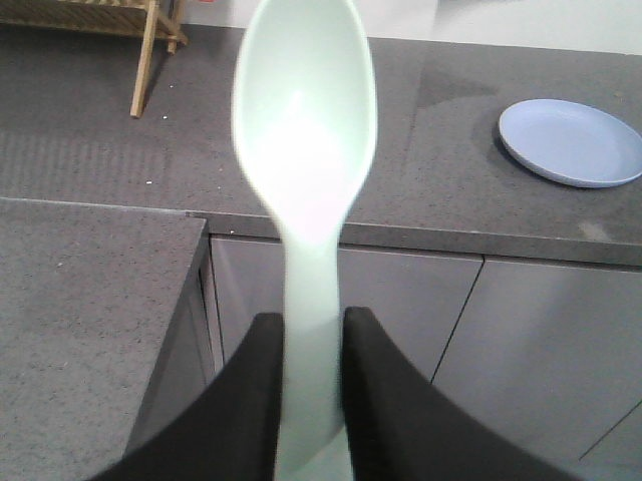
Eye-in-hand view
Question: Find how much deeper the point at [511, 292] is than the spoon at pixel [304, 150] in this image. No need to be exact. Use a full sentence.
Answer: The point at [511, 292] is farther from the camera than the spoon at pixel [304, 150] by 60 centimetres.

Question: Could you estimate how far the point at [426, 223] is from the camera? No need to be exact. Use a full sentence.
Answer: The distance between the lens and the point at [426, 223] is 67 centimetres.

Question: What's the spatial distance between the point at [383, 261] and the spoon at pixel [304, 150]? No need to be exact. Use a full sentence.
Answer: The straight-line distance between the point at [383, 261] and the spoon at pixel [304, 150] is 59 centimetres.

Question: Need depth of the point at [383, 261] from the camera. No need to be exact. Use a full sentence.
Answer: Measured from the camera, the point at [383, 261] is 72 centimetres away.

